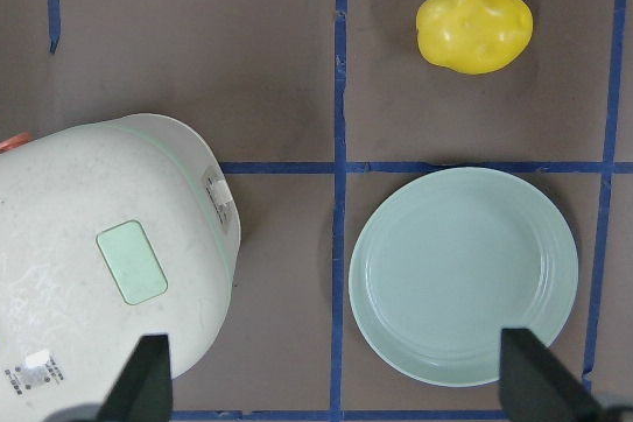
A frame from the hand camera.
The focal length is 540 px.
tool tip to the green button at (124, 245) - 173 mm
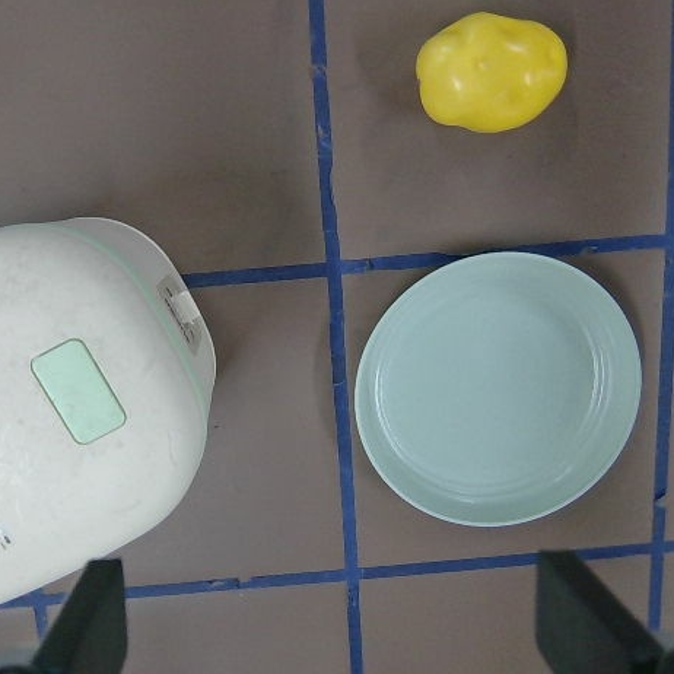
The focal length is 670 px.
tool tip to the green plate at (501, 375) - 365 mm
